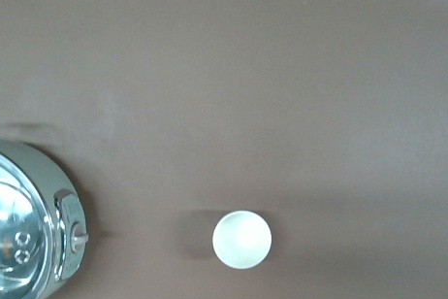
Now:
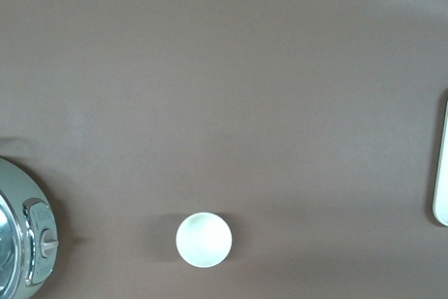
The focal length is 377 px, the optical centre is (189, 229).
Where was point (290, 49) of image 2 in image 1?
[338, 39]
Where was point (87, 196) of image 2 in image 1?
[117, 188]
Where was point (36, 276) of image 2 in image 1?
[65, 271]
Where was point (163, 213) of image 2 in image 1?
[196, 208]
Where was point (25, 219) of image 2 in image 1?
[57, 212]
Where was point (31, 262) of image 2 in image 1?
[61, 257]
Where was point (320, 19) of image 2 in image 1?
[372, 8]
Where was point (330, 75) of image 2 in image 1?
[379, 69]
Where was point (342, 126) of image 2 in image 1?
[389, 124]
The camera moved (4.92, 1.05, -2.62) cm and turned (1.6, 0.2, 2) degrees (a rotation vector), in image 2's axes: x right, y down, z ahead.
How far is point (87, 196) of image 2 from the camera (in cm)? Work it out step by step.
Same point in image 1: (117, 188)
Lens distortion: small
Without the rotation = (117, 188) rotated by (-1.6, -0.2, -2) degrees = (115, 201)
Parallax in x = 115 − 87 = 28 px
Pixels from centre = 115 − 189 = -74 px
Depth = (focal length × move right − pixels from centre × move ahead) ÷ parallax = (377 × 4.92 − (-74) × (-2.62)) ÷ 28 = (1854.84 − 193.88) ÷ 28 = 1660.96 ÷ 28 = 59.3 cm
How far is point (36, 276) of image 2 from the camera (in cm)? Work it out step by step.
Same point in image 1: (65, 271)
Lens distortion: small
Without the rotation = (65, 271) rotated by (-1.6, -0.2, -2) degrees = (65, 286)
Parallax in x = 65 − 36 = 29 px
Pixels from centre = 65 − 189 = -124 px
Depth = (focal length × move right − pixels from centre × move ahead) ÷ parallax = (377 × 4.92 − (-124) × (-2.62)) ÷ 29 = (1854.84 − 324.88) ÷ 29 = 1529.96 ÷ 29 = 52.8 cm
